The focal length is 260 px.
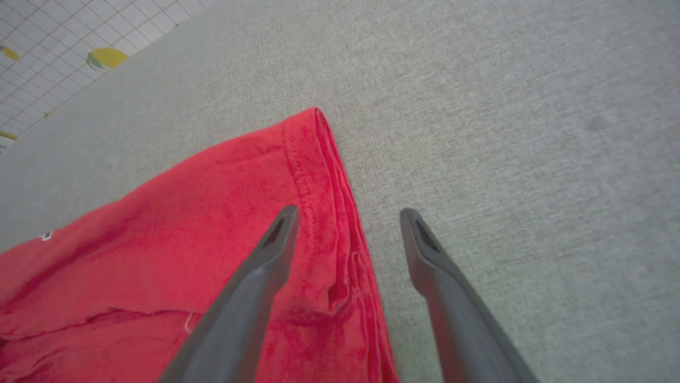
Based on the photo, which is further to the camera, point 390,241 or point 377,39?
point 377,39

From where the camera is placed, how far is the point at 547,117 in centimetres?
11.2

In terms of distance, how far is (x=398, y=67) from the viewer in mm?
146

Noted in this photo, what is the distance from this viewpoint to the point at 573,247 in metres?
0.095

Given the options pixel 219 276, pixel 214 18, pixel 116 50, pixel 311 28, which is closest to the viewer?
pixel 219 276

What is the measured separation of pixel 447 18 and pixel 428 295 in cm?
15.3

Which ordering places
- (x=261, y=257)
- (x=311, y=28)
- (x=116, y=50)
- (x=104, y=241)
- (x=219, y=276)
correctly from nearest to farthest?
(x=261, y=257)
(x=219, y=276)
(x=104, y=241)
(x=311, y=28)
(x=116, y=50)

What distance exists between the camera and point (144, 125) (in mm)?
212

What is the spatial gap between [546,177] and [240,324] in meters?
0.122

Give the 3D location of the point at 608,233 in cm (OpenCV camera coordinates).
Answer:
(9.8, 1.6, 9.3)

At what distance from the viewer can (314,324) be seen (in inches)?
4.32

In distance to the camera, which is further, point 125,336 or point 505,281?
point 125,336

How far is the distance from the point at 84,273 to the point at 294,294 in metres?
0.149

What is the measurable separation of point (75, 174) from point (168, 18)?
0.707m

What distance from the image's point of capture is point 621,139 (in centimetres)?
10.1

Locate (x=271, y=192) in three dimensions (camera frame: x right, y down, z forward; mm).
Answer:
(-35, 1, 135)

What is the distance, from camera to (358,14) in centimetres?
17.7

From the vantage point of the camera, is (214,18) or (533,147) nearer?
(533,147)

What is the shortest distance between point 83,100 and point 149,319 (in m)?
0.311

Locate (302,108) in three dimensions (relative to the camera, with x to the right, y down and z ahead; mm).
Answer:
(-23, -49, 158)

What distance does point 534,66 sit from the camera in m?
0.122

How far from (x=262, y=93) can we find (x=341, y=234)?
0.382ft

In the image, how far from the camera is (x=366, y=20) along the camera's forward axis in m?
0.171
